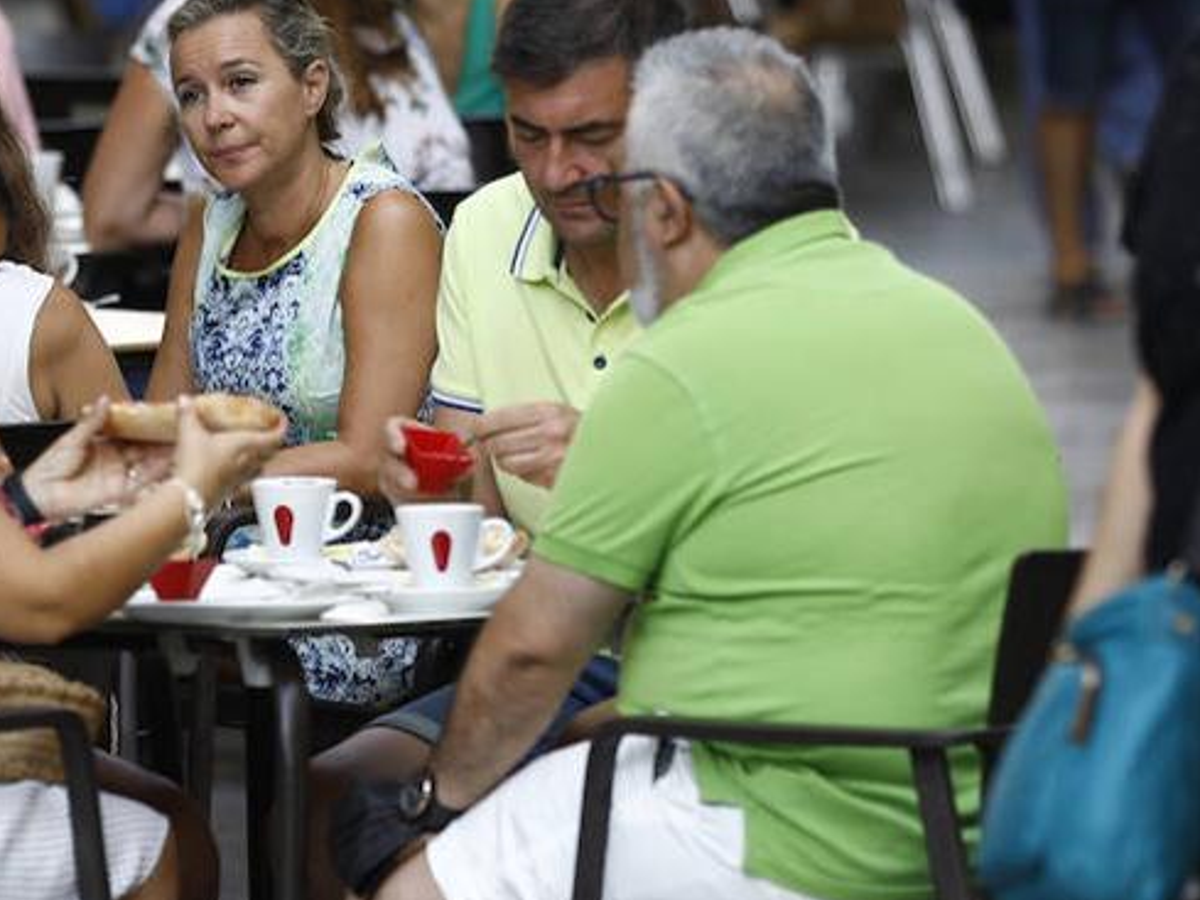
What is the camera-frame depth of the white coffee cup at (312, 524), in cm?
1052.3
